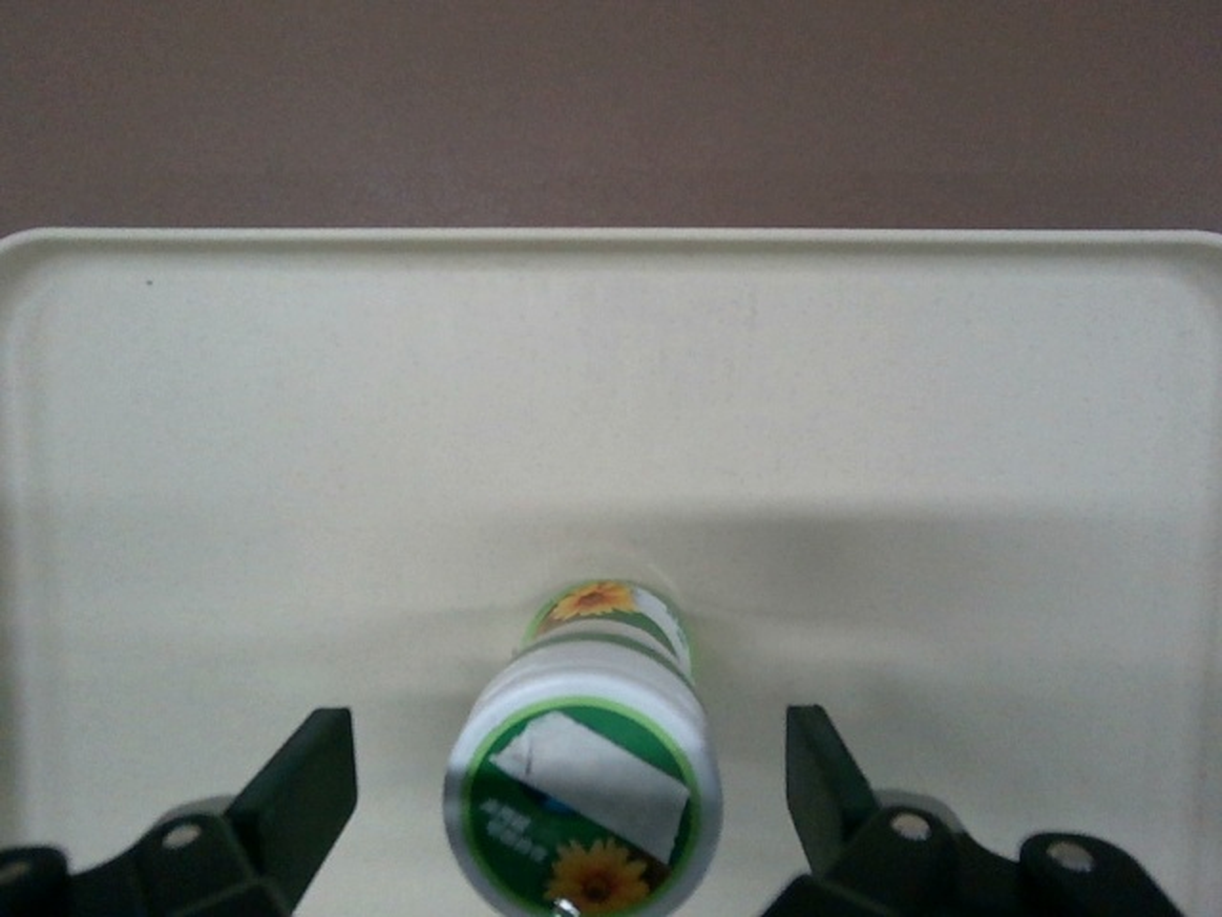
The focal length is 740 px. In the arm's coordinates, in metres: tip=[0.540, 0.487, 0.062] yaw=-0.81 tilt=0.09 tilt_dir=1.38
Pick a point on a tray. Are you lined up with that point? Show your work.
Tray: pixel (231, 478)
Where the gripper would land: (573, 712)
Offset right in the image ~ -0.113 m
Offset up in the image ~ 0.045 m
Image right, in the arm's axes = (cos(yaw), sin(yaw)) = (cos(-0.81), sin(-0.81)) = (0.689, -0.724)
Image up, in the arm's axes = (-sin(yaw), cos(yaw)) = (0.724, 0.689)
Move = offset right * image right + offset up * image up = -0.113 * (0.689, -0.724) + 0.045 * (0.724, 0.689) = (-0.045, 0.113) m
Goal = tip + move = (0.540, 0.487) + (-0.045, 0.113) = (0.495, 0.600) m
Length of the move = sqrt((-0.045)**2 + 0.113**2) = 0.122 m
Lined up (within 0.02 m)? 0.122 >= 0.02, so no
